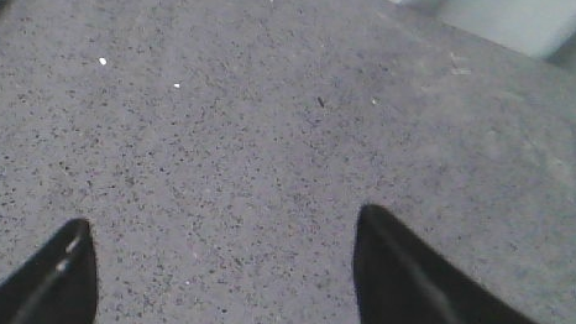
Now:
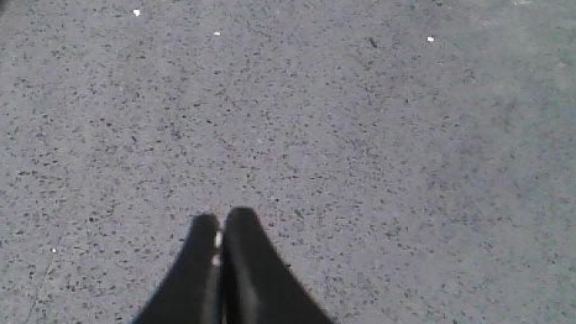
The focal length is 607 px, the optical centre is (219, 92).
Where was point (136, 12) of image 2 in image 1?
[102, 61]
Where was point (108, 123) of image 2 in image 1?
[66, 166]
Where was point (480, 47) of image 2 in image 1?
[419, 112]
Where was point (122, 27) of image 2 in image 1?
[88, 75]
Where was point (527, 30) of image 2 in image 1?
[463, 98]
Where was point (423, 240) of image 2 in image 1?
[350, 292]
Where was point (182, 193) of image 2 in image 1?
[130, 237]
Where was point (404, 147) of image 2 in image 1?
[341, 203]
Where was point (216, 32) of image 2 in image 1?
[176, 84]
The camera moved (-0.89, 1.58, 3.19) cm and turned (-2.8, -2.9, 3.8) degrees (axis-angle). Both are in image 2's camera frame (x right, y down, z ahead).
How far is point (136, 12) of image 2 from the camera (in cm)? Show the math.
In image 1: (102, 61)
Lens distortion: small
Without the rotation = (102, 61) rotated by (2.8, 2.9, -3.8) degrees = (130, 38)
Parallax in y = 38 - 12 = 26 px
Pixels from centre = 38 - 92 = -54 px
Depth = (focal length * move down - pixels from centre * move ahead) / parallax = (607 * 1.58 - (-54) * 3.19) / 26 = (959.06 - (-172.26)) / 26 = 1131.32 / 26 = 43.5 cm
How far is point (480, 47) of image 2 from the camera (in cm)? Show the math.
In image 1: (419, 112)
Lens distortion: small
Without the rotation = (419, 112) rotated by (2.8, 2.9, -3.8) degrees = (454, 68)
Parallax in x = 454 - 480 = -26 px
Pixels from centre = 454 - 219 = 235 px
Depth = (focal length * move right - pixels from centre * move ahead) / parallax = (607 * (-0.89) - 235 * 3.19) / (-26) = (-540.23 - 749.65) / (-26) = -1289.88 / (-26) = 49.6 cm
